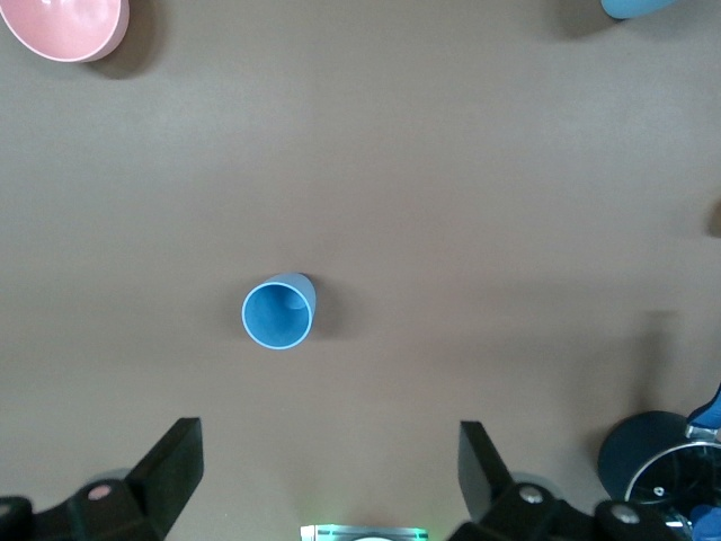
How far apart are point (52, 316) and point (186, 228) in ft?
0.785

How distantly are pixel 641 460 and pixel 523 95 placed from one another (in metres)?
0.482

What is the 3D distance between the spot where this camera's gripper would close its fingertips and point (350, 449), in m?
0.523

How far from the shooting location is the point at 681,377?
1.985 ft

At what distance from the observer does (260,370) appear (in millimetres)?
619

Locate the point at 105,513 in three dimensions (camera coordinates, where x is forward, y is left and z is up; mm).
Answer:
(98, 59, -55)

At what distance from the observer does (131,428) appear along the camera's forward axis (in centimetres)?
64.7

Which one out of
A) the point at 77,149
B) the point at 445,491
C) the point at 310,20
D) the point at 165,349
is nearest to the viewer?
the point at 310,20

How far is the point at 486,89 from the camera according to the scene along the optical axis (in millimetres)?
525

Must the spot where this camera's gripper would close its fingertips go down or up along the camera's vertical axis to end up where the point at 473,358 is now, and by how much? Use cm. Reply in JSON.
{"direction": "down", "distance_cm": 6.1}

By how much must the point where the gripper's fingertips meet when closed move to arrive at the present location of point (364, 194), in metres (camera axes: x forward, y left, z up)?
(0.394, -0.012, 0.159)

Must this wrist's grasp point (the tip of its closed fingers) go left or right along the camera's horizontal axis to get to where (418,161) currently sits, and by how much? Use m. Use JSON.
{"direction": "right", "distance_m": 0.080}

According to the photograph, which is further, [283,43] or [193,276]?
[193,276]

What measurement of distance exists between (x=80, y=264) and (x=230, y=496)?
16.10 inches

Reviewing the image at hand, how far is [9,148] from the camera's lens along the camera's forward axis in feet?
1.824

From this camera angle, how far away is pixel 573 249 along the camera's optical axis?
0.568 meters

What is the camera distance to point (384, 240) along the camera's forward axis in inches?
22.49

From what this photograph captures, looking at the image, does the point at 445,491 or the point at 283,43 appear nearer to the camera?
the point at 283,43

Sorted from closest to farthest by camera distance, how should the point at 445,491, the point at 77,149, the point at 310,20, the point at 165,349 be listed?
the point at 310,20
the point at 77,149
the point at 165,349
the point at 445,491

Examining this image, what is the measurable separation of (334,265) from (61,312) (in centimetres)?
39.2

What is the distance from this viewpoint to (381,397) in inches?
24.58

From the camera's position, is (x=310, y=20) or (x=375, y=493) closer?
(x=310, y=20)

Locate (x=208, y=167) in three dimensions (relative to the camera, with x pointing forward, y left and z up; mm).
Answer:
(555, 197, 134)

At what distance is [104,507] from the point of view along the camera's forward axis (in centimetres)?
10.0

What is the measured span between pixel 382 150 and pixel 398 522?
1.829 feet

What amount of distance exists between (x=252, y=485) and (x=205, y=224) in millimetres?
402

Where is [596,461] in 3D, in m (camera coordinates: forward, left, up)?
(0.640, -0.345, -0.280)
